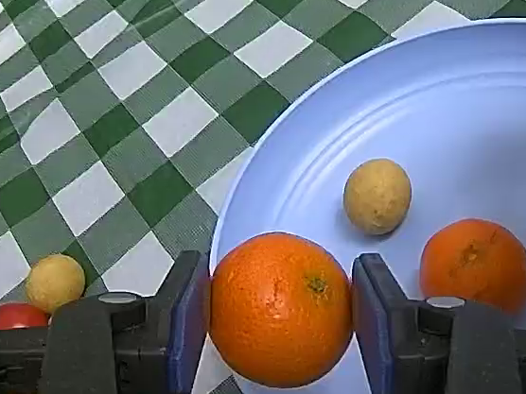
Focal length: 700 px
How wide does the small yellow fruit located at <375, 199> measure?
2.6 cm
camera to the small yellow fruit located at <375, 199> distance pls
26.6 cm
